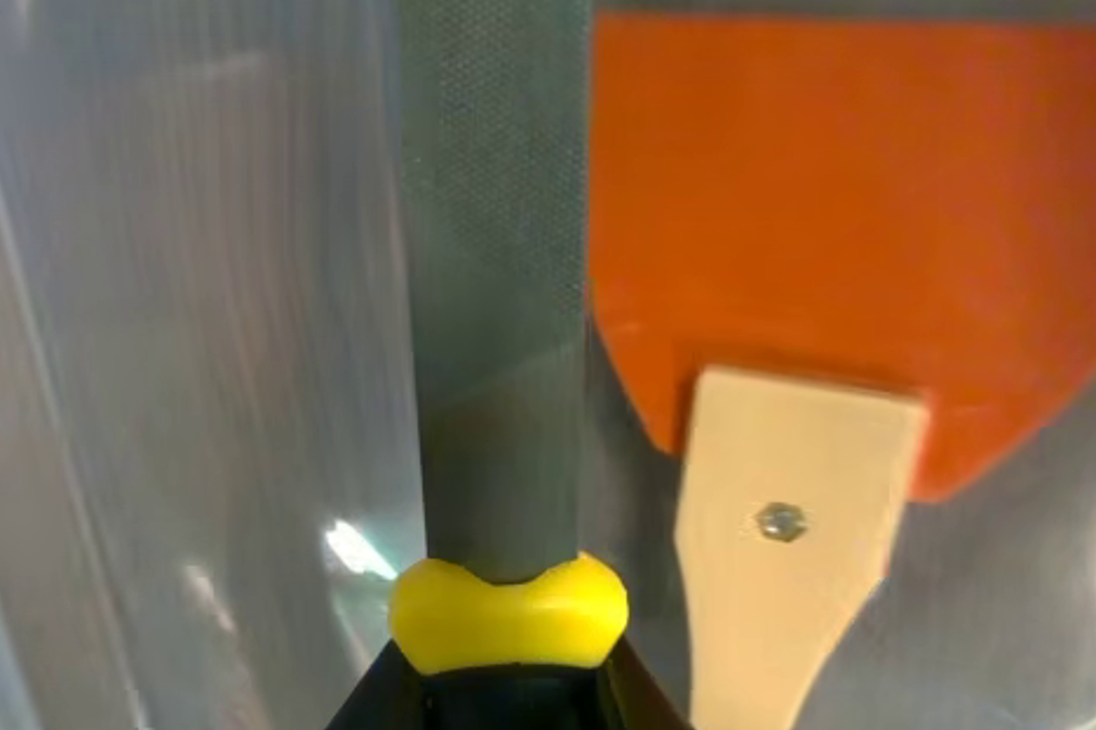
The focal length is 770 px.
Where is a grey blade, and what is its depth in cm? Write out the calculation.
Pixel: (526, 247)
Opposite edges: (409, 279), (583, 279)
Size in pixels = 583 − 409 = 174 px
True size ≈ 1.7 cm
Distance = focal length × true size / size in pixels = 770 × 1.7 / 174 = 7.5 cm
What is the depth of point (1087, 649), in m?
0.142
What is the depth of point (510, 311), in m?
0.074
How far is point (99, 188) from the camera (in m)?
0.170
